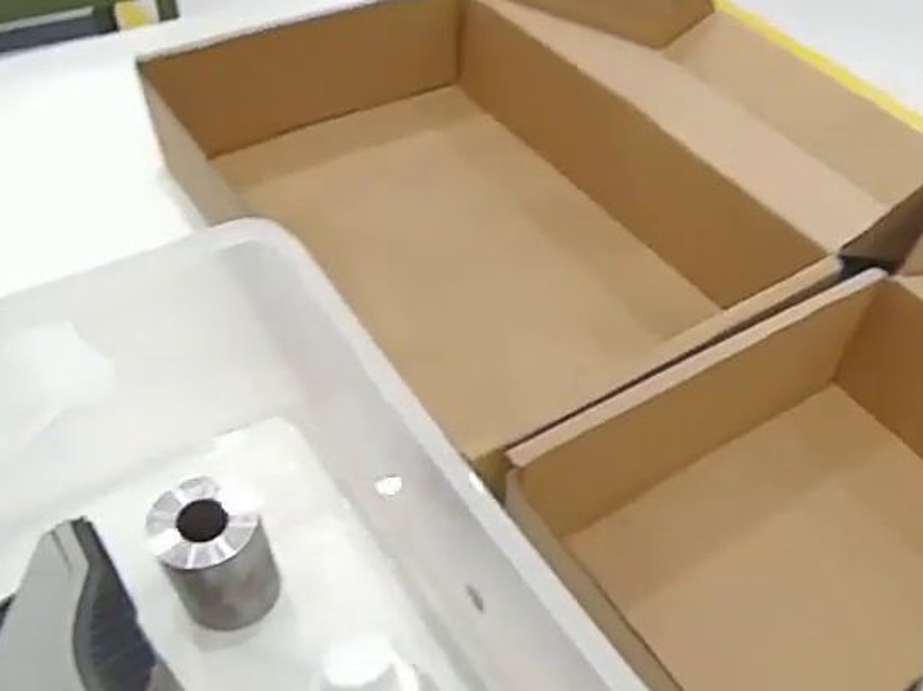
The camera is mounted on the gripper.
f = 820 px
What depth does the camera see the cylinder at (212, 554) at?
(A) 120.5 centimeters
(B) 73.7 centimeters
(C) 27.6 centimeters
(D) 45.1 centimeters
C
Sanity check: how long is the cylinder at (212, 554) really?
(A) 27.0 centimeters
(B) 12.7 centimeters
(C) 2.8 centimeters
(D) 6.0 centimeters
D
